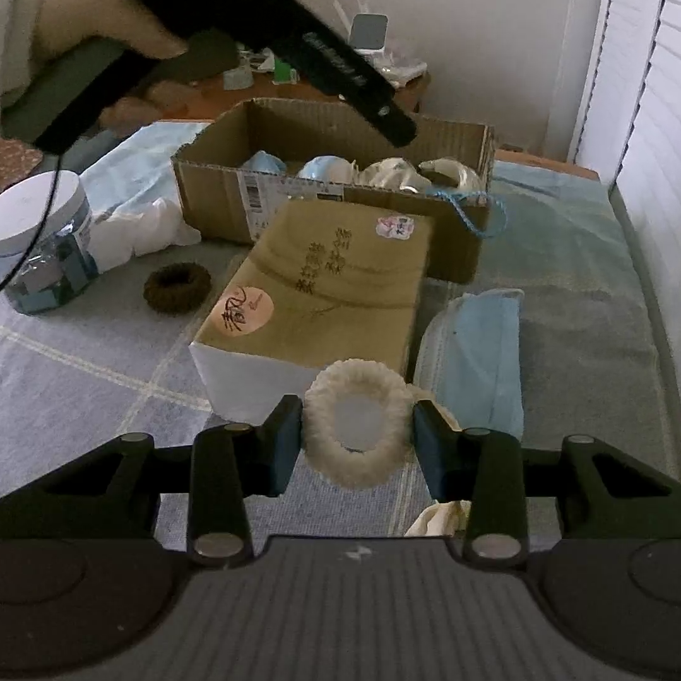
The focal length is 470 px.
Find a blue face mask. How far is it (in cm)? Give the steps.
Pixel: (467, 358)
Endpoints: (416, 364), (519, 364)
Apparent span = 519 - 416 = 103 px
Real span ≈ 5.4 cm
Depth = focal length * real span / apparent span = 470 * 5.4 / 103 = 24.6 cm
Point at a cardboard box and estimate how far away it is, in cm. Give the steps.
Pixel: (327, 287)
Endpoints: (220, 297), (411, 335)
Apparent span = sqrt((411 - 220)^2 + (335 - 297)^2) = 195 px
Real span ≈ 9.3 cm
Depth = focal length * real span / apparent span = 470 * 9.3 / 195 = 22.4 cm
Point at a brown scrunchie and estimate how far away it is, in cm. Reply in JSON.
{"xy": [173, 290], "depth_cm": 29.9}
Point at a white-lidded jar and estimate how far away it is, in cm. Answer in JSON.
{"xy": [57, 270], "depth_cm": 29.1}
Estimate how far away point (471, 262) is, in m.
0.304
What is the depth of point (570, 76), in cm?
82.5
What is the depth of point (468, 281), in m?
0.316
